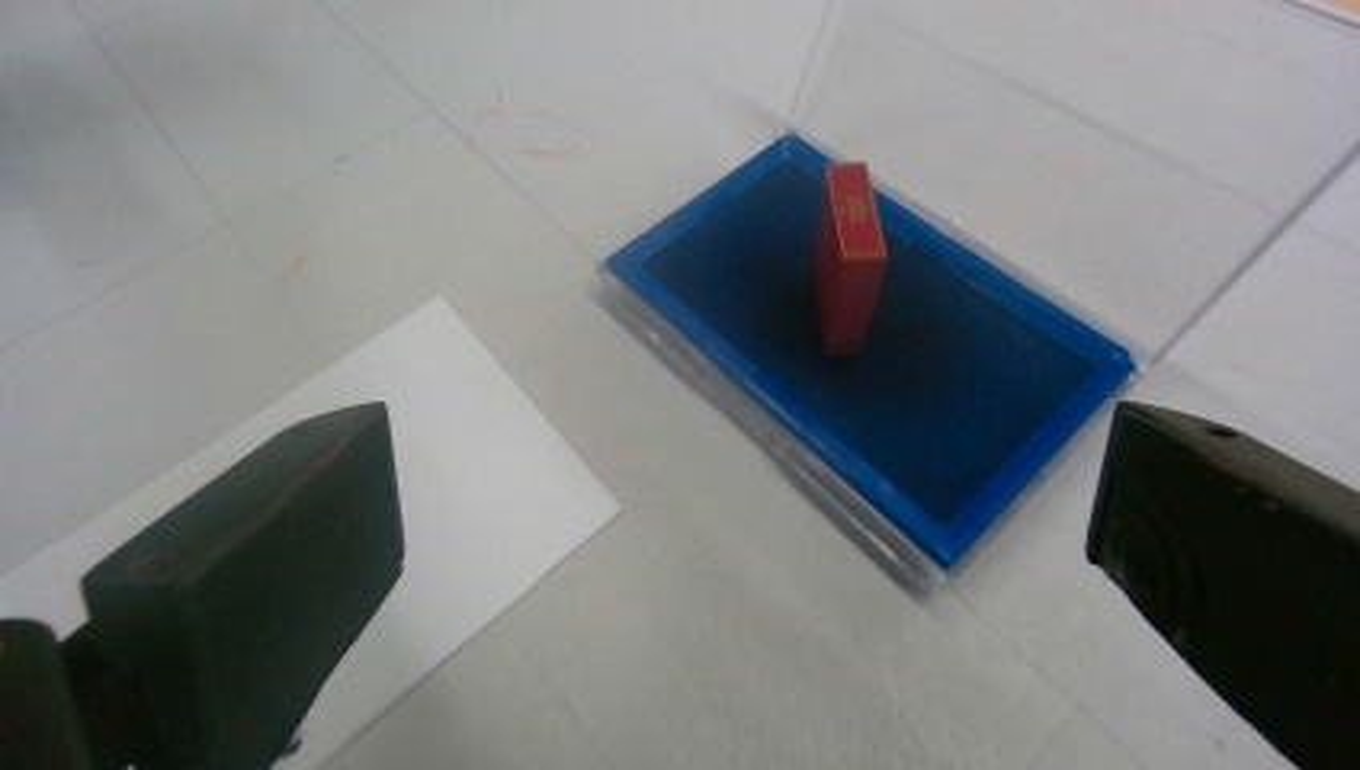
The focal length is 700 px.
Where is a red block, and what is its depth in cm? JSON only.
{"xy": [851, 248], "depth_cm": 16.0}
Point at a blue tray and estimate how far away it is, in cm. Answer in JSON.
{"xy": [931, 421], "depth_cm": 18.3}
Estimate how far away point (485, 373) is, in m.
0.220
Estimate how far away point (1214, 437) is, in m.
0.077
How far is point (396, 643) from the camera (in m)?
0.180
